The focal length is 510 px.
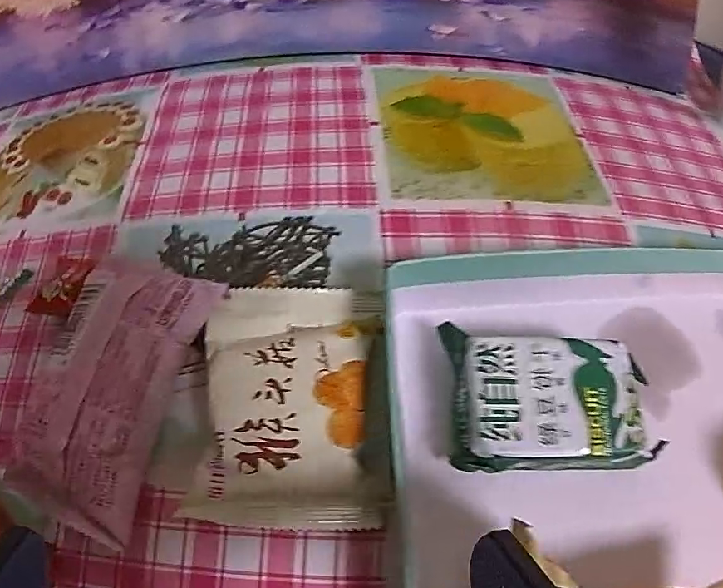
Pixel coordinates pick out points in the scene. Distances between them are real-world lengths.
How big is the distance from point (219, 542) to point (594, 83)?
1.107 feet

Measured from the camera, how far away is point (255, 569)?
146 mm

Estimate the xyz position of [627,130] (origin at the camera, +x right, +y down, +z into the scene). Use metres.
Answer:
(0.165, -0.103, 0.271)

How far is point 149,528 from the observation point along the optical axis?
0.496ft

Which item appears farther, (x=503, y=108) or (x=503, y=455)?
(x=503, y=108)

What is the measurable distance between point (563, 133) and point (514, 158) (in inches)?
1.74

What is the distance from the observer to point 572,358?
6.23 inches

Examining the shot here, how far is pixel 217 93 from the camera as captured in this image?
28.0 centimetres

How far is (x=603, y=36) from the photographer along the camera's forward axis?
280 millimetres

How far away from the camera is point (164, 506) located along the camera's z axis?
0.156 metres

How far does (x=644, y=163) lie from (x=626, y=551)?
206 mm

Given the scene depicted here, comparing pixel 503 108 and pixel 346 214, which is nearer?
pixel 346 214

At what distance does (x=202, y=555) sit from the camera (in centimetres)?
14.7

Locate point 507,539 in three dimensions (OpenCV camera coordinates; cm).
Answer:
(3.3, 4.9, 9.5)

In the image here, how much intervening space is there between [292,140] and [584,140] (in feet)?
0.526

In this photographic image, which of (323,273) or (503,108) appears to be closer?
(323,273)

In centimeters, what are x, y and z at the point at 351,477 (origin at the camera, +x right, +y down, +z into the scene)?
(-0.2, 5.6, 14.9)

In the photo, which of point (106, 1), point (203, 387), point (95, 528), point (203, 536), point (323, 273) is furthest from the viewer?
point (106, 1)

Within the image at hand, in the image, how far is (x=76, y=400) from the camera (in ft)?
0.458

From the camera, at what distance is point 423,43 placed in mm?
295

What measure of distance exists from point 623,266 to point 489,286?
0.061 meters

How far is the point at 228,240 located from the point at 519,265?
0.122 metres

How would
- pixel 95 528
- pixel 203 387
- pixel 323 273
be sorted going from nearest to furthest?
pixel 95 528 → pixel 203 387 → pixel 323 273
